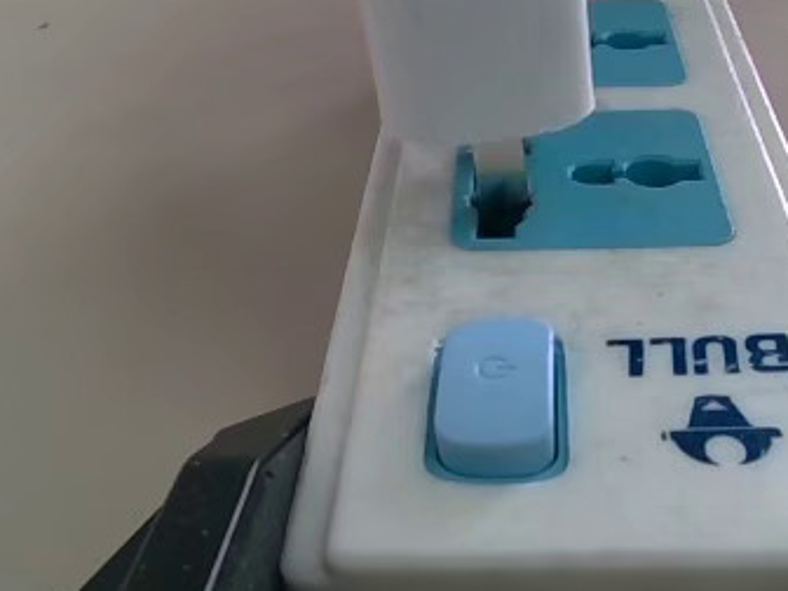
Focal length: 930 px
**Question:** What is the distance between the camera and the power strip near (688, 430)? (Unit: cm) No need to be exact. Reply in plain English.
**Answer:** The estimated depth of the power strip near (688, 430) from the camera is 9 centimeters.

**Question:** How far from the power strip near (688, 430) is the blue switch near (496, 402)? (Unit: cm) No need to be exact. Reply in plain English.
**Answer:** The 3D distance between the blue switch near (496, 402) and the power strip near (688, 430) comes to 2 centimeters.

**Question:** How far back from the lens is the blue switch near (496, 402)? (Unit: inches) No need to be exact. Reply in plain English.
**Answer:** The distance from the camera to the blue switch near (496, 402) is 3 inches.

